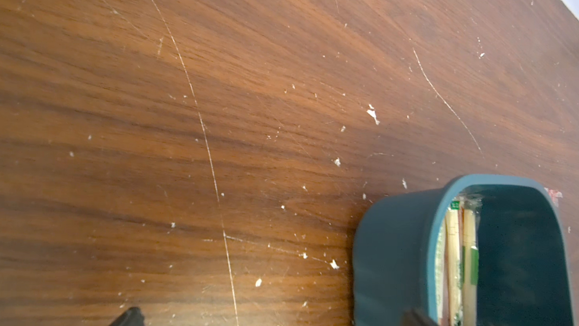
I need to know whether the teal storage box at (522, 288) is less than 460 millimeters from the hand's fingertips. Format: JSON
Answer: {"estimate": true}
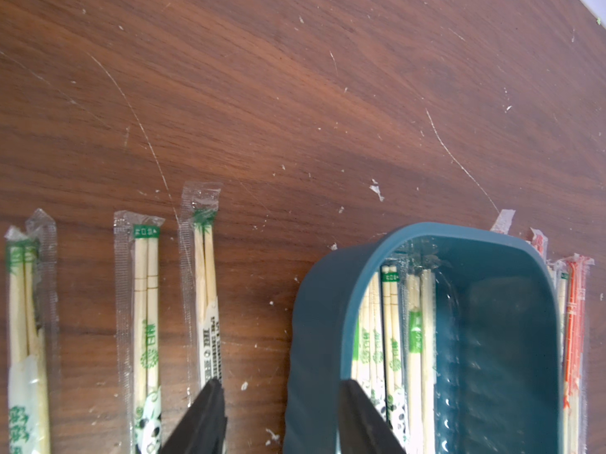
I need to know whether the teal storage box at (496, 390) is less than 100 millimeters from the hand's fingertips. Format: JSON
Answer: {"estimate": false}
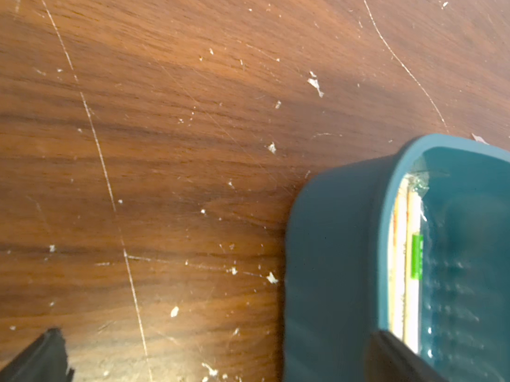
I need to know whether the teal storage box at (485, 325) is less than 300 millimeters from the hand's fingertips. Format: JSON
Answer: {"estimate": true}
